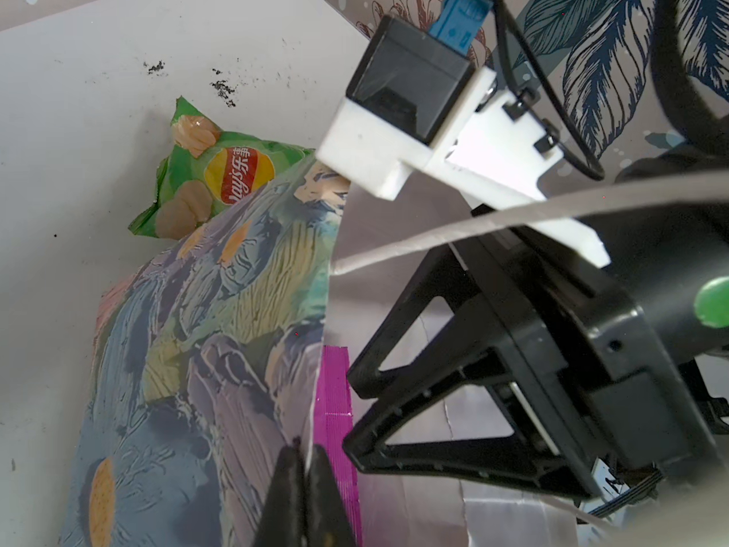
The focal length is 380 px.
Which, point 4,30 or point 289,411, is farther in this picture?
point 4,30

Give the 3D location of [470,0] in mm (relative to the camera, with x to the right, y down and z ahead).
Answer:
(30, -74, 113)

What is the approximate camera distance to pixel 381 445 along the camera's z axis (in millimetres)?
157

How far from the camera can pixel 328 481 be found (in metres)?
0.083

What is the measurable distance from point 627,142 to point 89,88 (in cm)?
71.3

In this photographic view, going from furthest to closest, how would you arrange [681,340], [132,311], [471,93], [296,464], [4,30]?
[4,30] → [132,311] → [681,340] → [471,93] → [296,464]

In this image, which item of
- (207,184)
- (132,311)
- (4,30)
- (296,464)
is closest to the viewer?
(296,464)

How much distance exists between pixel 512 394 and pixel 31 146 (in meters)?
0.490

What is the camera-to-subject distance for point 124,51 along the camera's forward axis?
44.6cm

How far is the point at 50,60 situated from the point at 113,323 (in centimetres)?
42.6

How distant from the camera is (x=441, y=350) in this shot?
139 millimetres

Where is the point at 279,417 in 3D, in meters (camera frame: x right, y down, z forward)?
(-0.022, 0.033, 0.096)

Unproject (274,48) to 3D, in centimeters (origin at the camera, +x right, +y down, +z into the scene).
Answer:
(-13.8, -32.1, 55.1)

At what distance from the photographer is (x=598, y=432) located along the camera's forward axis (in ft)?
0.433

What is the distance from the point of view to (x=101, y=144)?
389 mm

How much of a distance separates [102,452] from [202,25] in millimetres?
561

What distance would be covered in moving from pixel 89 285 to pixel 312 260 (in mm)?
341

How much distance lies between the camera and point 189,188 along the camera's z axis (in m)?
0.339

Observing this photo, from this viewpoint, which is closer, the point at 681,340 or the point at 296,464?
the point at 296,464

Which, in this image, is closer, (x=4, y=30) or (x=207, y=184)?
(x=207, y=184)

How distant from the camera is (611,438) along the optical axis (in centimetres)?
12.8

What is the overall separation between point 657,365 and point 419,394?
66mm

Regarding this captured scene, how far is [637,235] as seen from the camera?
13.6 cm
